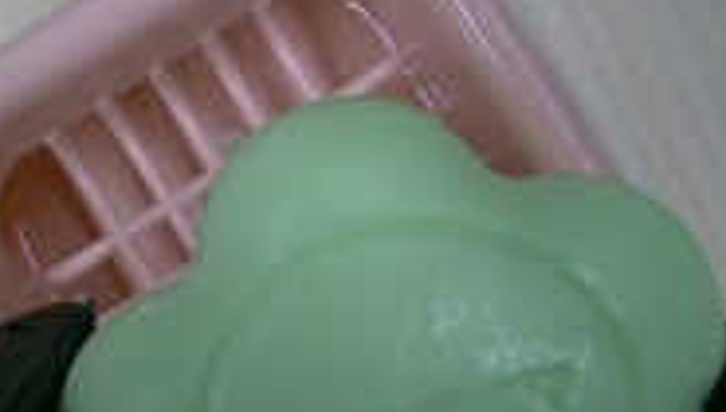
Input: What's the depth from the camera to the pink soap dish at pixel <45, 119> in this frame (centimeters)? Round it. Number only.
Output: 11
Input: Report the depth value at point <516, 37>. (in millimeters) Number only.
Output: 114
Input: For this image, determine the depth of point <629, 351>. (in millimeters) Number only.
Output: 62
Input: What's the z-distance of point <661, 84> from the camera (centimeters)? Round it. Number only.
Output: 15
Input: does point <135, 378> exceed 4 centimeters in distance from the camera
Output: yes
